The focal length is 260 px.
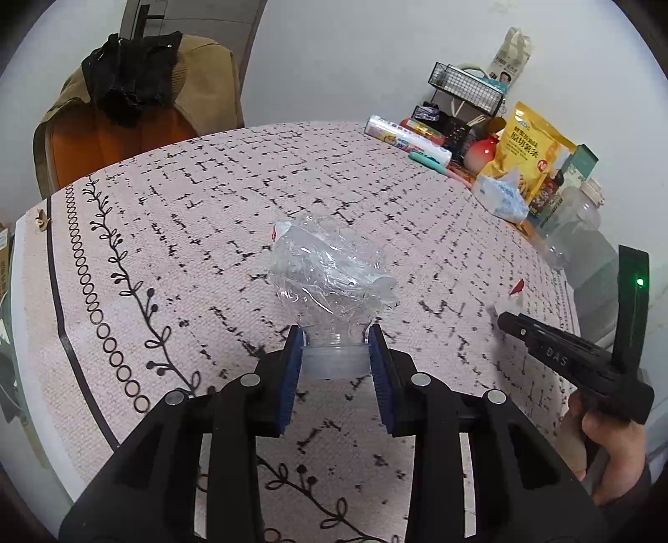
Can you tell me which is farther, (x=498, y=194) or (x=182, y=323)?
(x=498, y=194)

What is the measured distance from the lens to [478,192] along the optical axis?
1.566 ft

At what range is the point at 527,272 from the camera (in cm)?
34.8

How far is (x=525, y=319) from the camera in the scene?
0.603ft

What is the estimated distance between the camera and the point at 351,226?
0.257 meters

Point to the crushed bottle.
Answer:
(330, 272)

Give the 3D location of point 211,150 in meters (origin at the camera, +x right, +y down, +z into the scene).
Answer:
(-0.161, -0.154, 0.285)

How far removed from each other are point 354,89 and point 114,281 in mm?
1217

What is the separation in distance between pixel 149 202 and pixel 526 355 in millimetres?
421

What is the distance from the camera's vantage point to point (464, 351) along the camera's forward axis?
192 millimetres

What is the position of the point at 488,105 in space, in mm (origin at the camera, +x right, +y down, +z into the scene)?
(504, -530, 600)

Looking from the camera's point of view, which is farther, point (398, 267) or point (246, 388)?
point (398, 267)

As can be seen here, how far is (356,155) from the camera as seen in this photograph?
40.2 centimetres

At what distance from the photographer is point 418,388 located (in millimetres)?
70

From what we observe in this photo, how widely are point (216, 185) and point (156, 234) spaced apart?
90mm

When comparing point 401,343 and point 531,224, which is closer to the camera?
point 401,343

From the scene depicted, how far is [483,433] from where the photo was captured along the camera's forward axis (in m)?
0.052

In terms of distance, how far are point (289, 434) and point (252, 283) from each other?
4.09 inches
